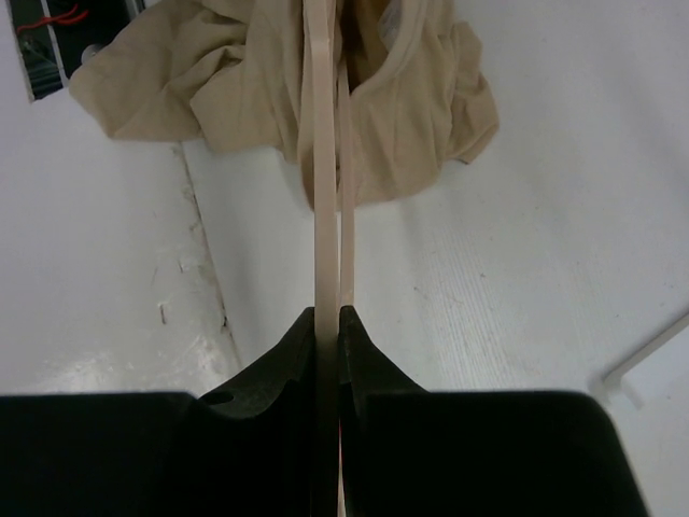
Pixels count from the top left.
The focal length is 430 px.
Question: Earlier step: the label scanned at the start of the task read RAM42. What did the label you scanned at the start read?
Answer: It read RAM42.

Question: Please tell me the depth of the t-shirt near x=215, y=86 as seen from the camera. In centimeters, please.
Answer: 36.1

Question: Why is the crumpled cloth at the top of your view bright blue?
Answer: The cloth isn't blue; it's tan.

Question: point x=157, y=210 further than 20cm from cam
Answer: yes

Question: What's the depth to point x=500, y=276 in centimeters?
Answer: 39.5

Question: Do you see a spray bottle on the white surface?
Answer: No, I don't see one.

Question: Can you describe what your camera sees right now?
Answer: A crumpled tan cloth lies on a white surface, with a long pale strip running down the middle of the view between my dark gripper jaws.

